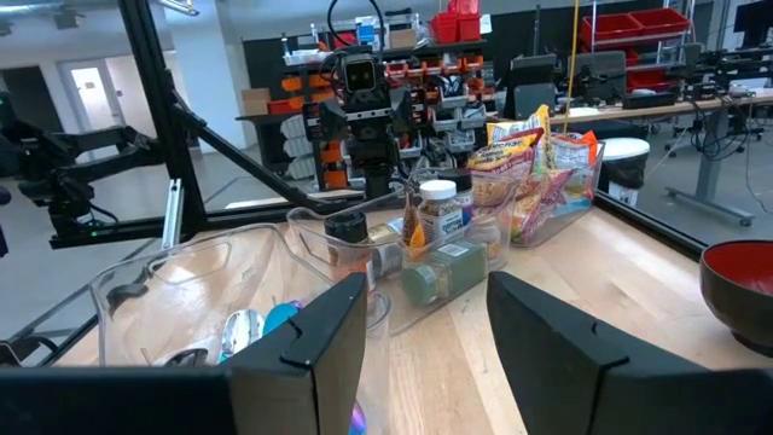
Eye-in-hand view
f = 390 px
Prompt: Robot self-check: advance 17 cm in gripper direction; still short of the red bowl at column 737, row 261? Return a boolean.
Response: True

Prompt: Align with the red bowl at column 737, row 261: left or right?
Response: Right

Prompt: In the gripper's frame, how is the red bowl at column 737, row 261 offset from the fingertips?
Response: 30.4 cm right / 10.2 cm down / 21.8 cm forward

